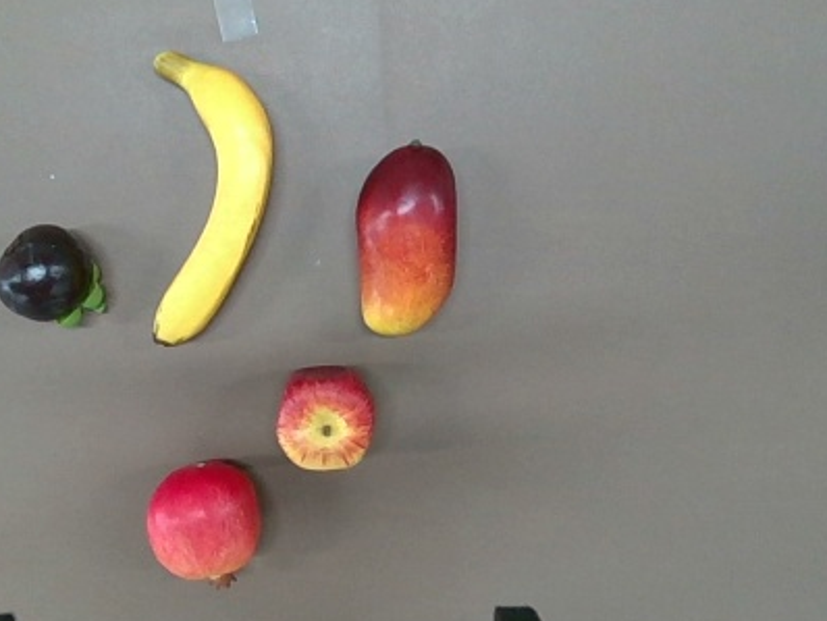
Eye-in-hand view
[request] Determine the distance from the uniformly red fruit @ [206, 522] to the banana @ [233, 117]. Tell me briefly.
[reply] They're about 26.1 centimeters apart.
[request] What's the camera's distance to the banana? Tell me briefly.
[reply] 50.6 centimeters.
[request] Can I get the width of the uniformly red fruit @ [206, 522]? Tell me briefly.
[reply] Close to 7.5 centimeters.
[request] how wide would u say the red apple @ [327, 414] is
Tell me briefly.
[reply] 6.0 centimeters or so.
[request] What is the distance between the camera and the red apple @ [327, 414]? Tell me briefly.
[reply] I'd say 51.0 centimeters.
